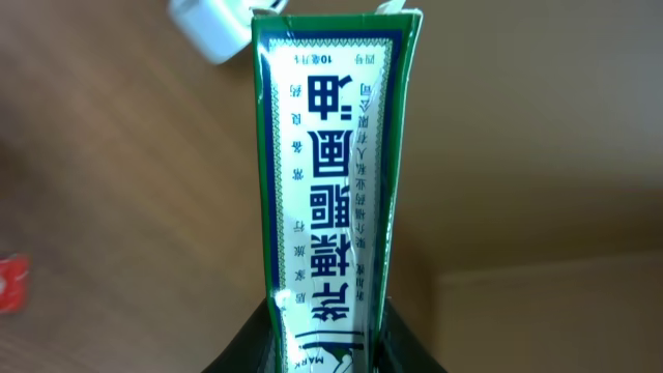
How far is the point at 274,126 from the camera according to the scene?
0.062m

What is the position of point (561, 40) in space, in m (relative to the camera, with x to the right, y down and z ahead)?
(0.332, -0.206, 0.472)

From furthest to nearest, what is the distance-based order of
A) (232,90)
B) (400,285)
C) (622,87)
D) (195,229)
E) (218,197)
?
(400,285) → (622,87) → (232,90) → (218,197) → (195,229)

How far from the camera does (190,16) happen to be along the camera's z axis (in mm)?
395

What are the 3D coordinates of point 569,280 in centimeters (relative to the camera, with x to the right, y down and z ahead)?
(51.6, 20.3, 71.2)

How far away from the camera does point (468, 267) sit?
2.822 ft

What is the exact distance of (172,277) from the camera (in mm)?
325

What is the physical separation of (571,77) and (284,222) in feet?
1.961

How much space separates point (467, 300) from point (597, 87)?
21.16 inches

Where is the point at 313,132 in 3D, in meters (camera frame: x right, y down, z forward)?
(-0.003, -0.010, 0.063)

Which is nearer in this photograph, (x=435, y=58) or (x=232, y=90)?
(x=232, y=90)

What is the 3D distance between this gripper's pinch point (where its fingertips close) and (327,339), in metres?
0.023

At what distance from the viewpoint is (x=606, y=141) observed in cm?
55.3

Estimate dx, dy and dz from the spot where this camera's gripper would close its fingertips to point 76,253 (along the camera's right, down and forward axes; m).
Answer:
(-0.201, 0.019, 0.171)

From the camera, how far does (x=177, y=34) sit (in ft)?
1.327

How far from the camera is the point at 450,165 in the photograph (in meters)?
0.664

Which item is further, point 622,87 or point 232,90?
point 622,87

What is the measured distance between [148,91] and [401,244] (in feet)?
2.023

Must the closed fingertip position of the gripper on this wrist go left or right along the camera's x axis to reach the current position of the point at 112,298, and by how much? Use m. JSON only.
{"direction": "left", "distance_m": 0.180}

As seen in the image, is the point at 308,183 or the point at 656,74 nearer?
the point at 308,183

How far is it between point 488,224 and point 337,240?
76.9 centimetres

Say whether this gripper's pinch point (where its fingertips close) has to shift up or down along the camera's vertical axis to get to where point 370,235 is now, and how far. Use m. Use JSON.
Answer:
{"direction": "up", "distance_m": 0.025}

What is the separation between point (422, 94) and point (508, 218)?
1.145 feet

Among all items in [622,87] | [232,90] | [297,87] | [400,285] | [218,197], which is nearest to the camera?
[297,87]

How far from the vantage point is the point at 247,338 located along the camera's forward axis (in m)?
0.066

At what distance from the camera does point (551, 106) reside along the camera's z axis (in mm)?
538

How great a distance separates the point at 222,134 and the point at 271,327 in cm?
38.4
